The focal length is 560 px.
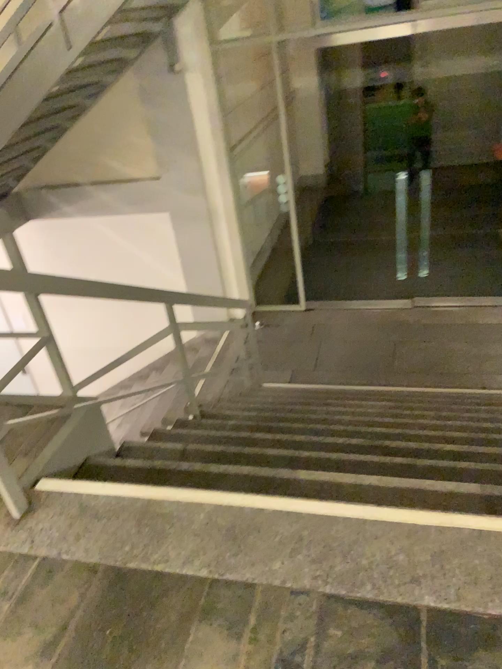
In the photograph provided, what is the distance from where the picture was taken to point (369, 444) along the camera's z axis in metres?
2.78

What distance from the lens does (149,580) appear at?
5.46ft

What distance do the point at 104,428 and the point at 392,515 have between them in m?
1.38

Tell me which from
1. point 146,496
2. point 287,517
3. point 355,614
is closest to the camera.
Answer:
point 355,614

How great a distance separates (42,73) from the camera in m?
4.07

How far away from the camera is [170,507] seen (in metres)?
1.91

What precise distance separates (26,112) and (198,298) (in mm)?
2151

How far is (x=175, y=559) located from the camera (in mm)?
1712

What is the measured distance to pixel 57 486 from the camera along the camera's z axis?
2.05 metres

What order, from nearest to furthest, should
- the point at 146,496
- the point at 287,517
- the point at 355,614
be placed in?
the point at 355,614 < the point at 287,517 < the point at 146,496

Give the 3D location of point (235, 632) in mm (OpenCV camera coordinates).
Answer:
(-38, 811, 1478)

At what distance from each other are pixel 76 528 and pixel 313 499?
0.82 metres

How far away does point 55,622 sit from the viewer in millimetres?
1571

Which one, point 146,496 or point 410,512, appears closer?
point 410,512

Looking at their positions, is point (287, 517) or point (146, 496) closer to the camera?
point (287, 517)

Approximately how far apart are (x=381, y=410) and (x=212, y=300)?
53.9 inches

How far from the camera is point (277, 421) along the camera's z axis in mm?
3402

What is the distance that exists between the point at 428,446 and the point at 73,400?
1697mm

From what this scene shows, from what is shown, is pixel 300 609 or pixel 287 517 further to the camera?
pixel 287 517

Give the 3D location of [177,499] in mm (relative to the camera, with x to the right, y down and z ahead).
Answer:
(-248, 592, 1915)

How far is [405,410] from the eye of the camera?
146 inches

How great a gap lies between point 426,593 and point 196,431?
178 cm

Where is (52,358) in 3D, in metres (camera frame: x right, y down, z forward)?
(-0.85, 0.13, 2.38)
